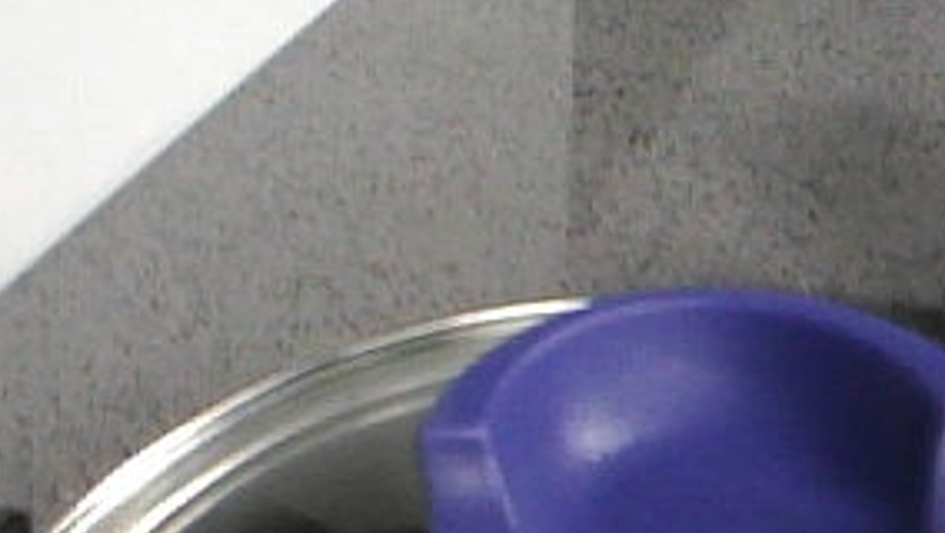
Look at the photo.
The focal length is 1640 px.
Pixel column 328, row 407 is 152 millimeters above the table.
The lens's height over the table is 301 millimeters.
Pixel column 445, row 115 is 0 millimeters above the table.
